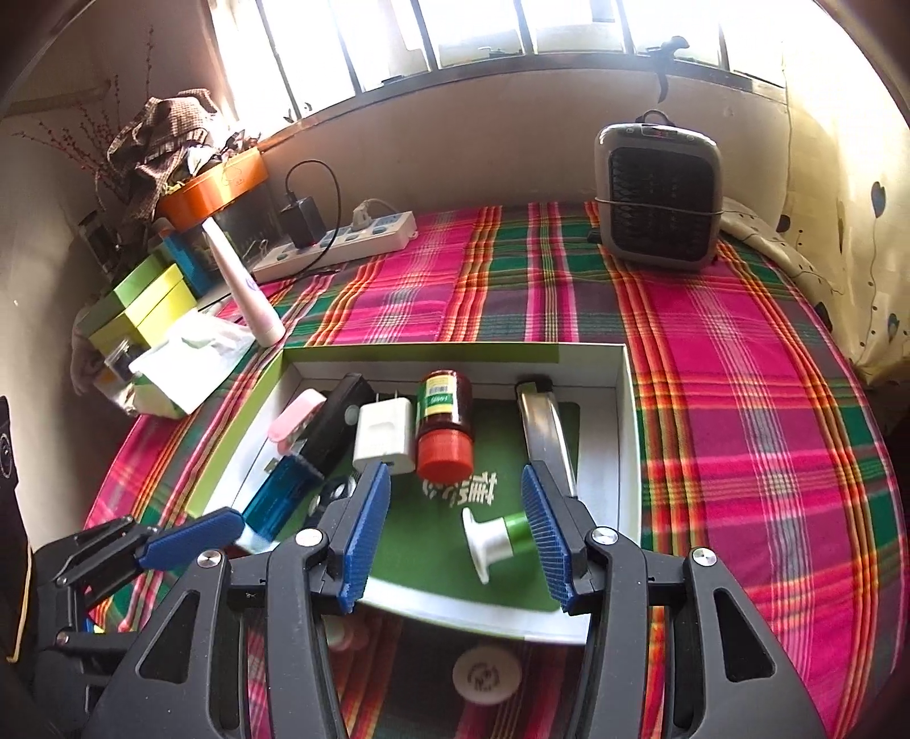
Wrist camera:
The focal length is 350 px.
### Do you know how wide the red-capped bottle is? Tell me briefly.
Probably around 3 centimetres.

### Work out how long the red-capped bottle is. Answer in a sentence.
It's about 6 centimetres long.

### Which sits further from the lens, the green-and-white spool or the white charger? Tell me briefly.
the white charger

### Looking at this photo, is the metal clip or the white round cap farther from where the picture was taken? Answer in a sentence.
It's the metal clip.

